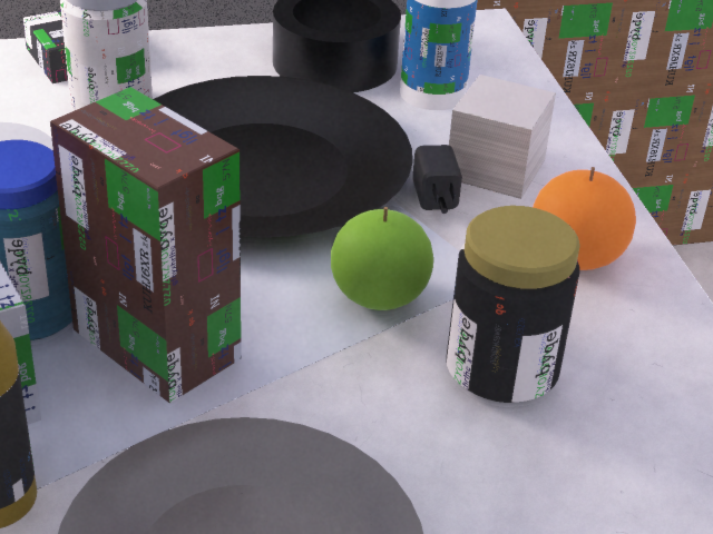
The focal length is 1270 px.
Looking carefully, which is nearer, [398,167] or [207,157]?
[207,157]

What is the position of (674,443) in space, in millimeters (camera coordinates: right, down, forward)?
(189, 105, 758)

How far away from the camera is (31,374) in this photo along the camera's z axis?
28.37 inches

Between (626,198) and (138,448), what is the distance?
37.2cm

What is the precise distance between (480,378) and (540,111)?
26.0 cm

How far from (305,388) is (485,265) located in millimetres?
141

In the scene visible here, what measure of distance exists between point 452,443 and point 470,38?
0.407 meters

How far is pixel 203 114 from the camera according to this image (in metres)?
1.013

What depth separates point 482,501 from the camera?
2.340ft

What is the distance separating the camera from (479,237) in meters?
0.735

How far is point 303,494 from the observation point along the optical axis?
703 millimetres

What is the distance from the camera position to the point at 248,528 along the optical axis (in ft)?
2.240

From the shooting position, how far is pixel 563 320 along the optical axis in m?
0.746

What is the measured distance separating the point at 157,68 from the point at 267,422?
46.1 centimetres

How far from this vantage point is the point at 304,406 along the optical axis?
766 millimetres

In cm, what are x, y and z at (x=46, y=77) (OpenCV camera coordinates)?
(-26.3, -16.1, 107.0)

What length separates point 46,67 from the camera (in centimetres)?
106.3

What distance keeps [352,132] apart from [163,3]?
43.3cm

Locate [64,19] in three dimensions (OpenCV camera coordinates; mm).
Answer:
(-224, -190, 967)
